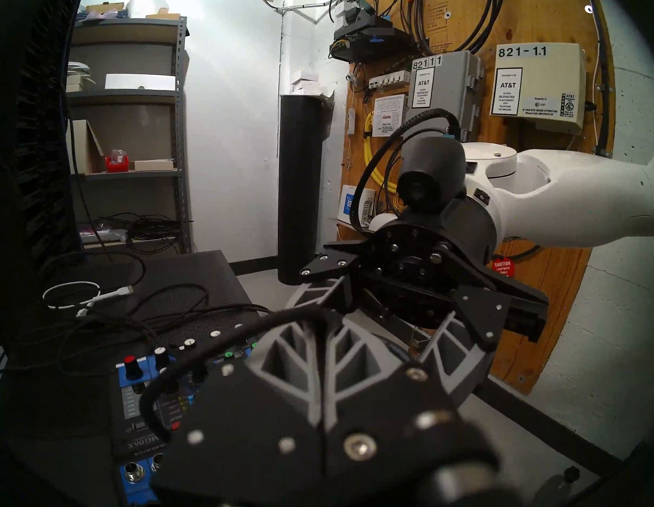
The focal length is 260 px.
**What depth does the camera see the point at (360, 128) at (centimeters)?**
133.3

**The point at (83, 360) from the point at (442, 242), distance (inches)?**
14.3

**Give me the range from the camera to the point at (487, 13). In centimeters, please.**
65.9

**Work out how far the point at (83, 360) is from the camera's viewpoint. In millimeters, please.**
232

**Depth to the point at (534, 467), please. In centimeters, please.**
67.5

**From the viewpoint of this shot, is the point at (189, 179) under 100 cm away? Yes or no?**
No

